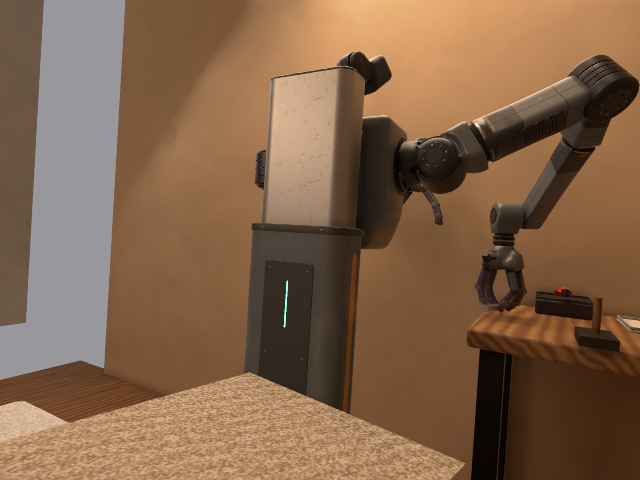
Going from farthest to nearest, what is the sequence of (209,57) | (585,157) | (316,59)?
1. (209,57)
2. (316,59)
3. (585,157)

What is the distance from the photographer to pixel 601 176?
1.381m

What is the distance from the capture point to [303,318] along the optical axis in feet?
2.621

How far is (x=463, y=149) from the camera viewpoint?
2.821 ft

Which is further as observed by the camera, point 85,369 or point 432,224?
point 85,369

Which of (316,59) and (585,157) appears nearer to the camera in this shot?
(585,157)

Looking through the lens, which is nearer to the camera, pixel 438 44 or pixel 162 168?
pixel 438 44

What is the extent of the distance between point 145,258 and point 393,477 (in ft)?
7.961

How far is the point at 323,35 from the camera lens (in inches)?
75.63

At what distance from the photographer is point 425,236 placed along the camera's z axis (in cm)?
166.7

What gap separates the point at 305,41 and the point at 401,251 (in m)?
1.140

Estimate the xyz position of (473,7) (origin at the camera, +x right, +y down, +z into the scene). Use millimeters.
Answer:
(613, -929, 1595)

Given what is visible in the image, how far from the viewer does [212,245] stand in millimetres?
2234

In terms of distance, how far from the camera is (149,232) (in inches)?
97.91

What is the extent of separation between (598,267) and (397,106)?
988mm

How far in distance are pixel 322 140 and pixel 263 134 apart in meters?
1.353

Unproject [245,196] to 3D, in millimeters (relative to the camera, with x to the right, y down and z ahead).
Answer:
(-397, -232, 2129)

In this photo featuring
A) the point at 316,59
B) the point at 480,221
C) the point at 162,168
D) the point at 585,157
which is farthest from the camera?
the point at 162,168

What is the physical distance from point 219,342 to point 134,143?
55.16 inches

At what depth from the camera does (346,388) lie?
82.0 centimetres

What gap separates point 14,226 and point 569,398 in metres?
4.402

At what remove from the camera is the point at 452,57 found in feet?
5.347

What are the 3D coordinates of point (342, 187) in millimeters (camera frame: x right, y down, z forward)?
(45, -105, 797)
